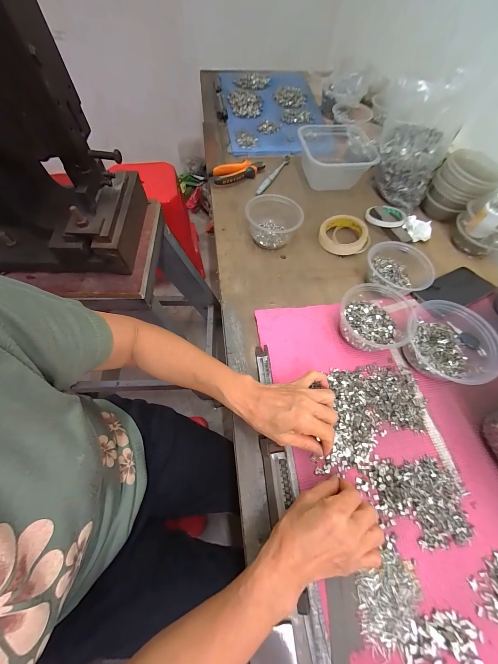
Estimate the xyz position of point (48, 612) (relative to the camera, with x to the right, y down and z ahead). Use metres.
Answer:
(-0.178, 0.248, 0.216)

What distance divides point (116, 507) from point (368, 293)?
22.01 inches

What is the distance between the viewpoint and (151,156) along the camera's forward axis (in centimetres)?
128.6

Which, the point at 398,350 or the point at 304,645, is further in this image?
the point at 398,350

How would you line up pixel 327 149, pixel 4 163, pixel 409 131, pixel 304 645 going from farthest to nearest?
1. pixel 327 149
2. pixel 409 131
3. pixel 4 163
4. pixel 304 645

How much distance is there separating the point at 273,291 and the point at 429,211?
457 millimetres

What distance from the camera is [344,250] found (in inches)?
20.28

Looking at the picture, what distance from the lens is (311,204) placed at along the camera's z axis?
0.583 metres

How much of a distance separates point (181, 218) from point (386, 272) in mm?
902

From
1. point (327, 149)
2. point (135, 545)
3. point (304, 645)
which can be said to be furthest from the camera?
point (327, 149)

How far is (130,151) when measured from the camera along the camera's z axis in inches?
50.82

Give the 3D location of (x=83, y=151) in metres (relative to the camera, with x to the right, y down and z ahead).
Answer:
(-0.270, -0.295, 0.397)

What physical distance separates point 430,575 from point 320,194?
27.96 inches

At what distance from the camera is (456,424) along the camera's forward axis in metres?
0.370

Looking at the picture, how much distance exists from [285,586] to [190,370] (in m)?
0.246

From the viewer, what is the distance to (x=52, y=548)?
0.751 ft

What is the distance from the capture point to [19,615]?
195mm

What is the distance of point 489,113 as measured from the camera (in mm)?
508

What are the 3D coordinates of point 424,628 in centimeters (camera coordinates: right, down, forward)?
(19.1, 32.2, 26.5)

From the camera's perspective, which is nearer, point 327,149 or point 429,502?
point 429,502

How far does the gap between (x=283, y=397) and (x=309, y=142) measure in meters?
0.724

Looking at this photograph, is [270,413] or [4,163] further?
[4,163]

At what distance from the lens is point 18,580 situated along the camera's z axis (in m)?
0.193
